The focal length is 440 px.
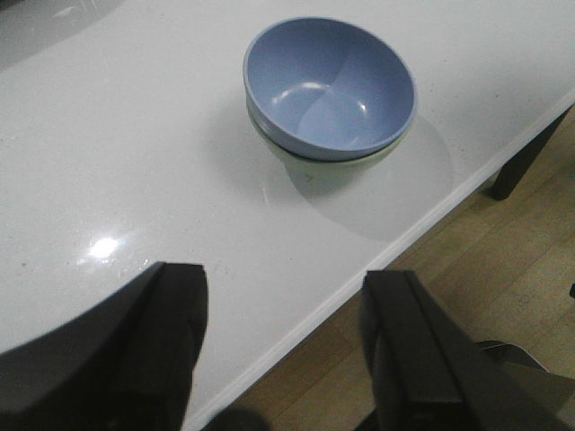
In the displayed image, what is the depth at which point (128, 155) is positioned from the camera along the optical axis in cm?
39.2

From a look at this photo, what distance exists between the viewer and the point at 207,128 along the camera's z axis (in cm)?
40.4

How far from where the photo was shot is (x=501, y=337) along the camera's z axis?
41.76 inches

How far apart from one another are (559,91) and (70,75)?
1.534 ft

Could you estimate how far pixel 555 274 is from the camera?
3.700 ft

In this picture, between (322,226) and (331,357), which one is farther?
(331,357)

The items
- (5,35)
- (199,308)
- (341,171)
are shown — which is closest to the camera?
(199,308)

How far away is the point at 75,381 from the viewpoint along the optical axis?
0.068m

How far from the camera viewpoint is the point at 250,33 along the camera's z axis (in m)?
0.461

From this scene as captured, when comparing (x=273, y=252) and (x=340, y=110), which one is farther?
(x=340, y=110)

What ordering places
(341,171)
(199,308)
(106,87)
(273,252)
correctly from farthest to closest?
(106,87) → (273,252) → (341,171) → (199,308)

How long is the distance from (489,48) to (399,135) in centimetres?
20.2

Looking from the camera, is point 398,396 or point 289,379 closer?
point 398,396

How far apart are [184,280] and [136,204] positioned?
0.929ft

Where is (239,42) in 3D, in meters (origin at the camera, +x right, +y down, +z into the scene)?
(-0.050, -0.158, 0.455)

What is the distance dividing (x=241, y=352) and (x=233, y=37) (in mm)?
313

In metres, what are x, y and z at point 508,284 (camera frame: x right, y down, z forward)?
(0.556, 0.223, 1.120)

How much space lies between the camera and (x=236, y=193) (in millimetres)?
371

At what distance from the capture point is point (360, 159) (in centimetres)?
31.2

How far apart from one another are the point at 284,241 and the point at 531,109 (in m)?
0.256

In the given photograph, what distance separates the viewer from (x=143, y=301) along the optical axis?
0.311 ft

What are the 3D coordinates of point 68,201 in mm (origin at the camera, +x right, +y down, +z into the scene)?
(-184, 5, 372)

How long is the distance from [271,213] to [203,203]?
0.058 m
